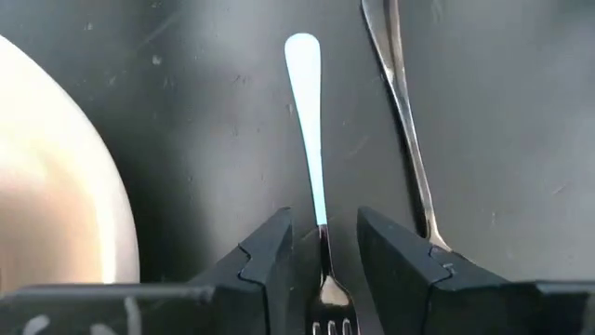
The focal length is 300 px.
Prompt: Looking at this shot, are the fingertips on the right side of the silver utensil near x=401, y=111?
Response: no

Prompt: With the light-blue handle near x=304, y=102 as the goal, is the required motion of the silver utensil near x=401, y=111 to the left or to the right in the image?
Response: left

